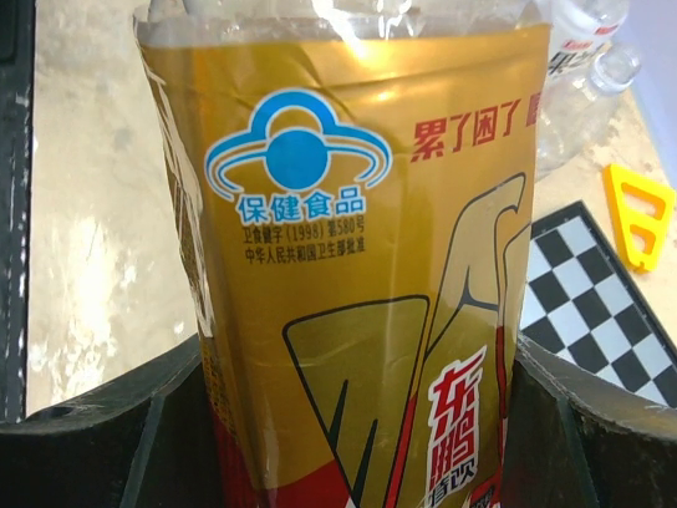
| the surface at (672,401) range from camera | 0.46 m. |
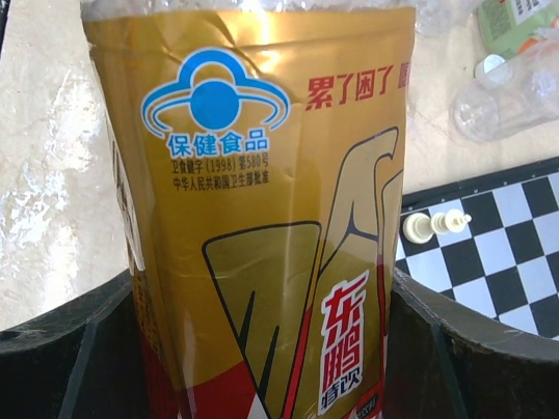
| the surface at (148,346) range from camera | 0.09 m. |
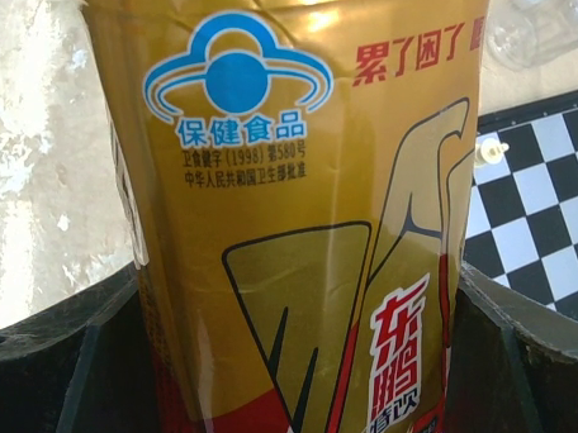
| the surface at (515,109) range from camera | 0.40 m. |
